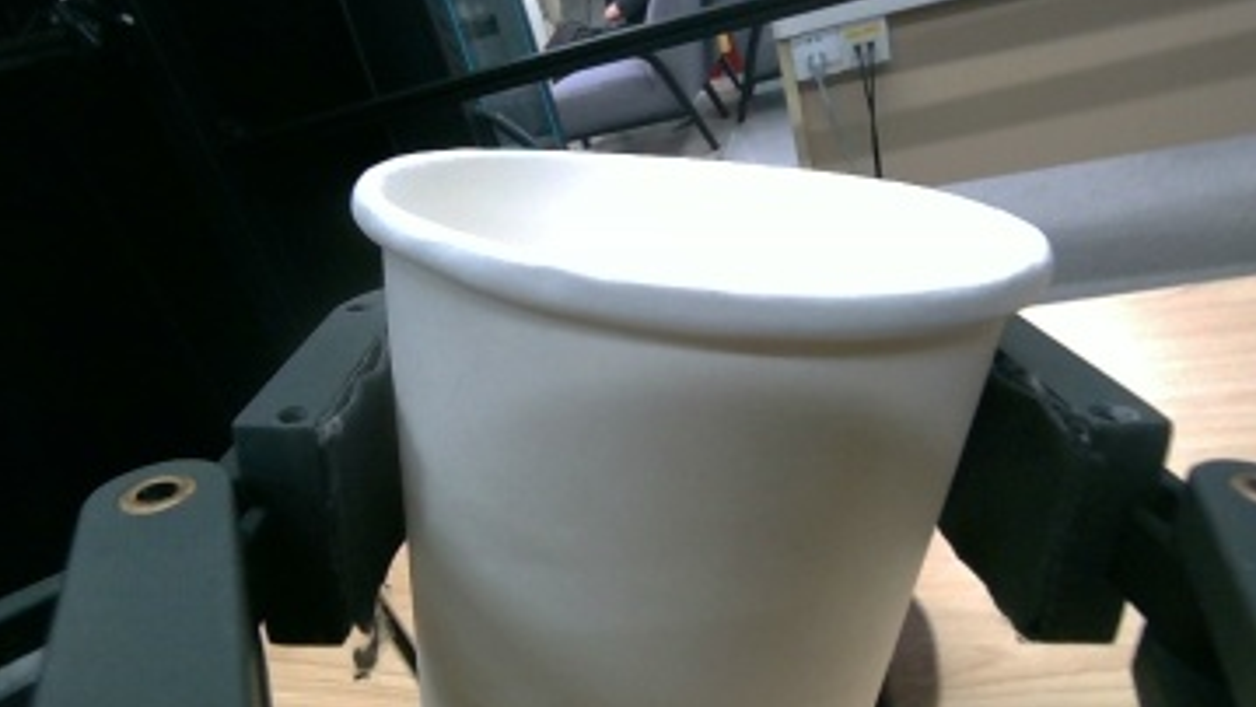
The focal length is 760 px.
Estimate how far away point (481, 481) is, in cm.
6.8
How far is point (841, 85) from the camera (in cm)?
142.9
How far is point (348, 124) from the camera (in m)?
1.301
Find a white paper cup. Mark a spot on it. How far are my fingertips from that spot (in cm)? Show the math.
Where the fingertips would meet: at (659, 351), depth ≈ 11.2 cm
White paper cup: at (697, 334), depth ≈ 5.4 cm
Ahead = object depth - fingertip depth = 5.4 - 11.2 = -5.8 cm
Right of the fingertips ≈ -0.2 cm
Down from the fingertips ≈ -0.5 cm
Distance = sqrt(ahead^2 + right^2 + down^2) = sqrt((-5.8)^2 + (-0.2)^2 + (-0.5)^2) = 5.8 cm
